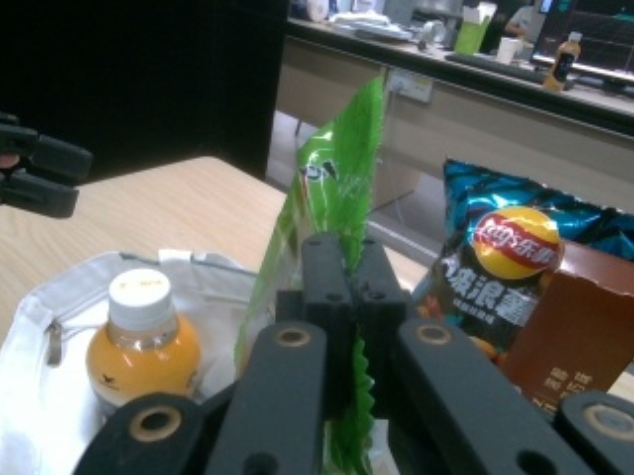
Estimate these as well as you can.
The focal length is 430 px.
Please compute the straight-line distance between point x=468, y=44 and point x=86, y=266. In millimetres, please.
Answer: About 1810 millimetres
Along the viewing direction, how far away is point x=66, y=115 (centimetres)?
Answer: About 123.9 centimetres
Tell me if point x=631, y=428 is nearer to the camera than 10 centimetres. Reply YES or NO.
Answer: YES
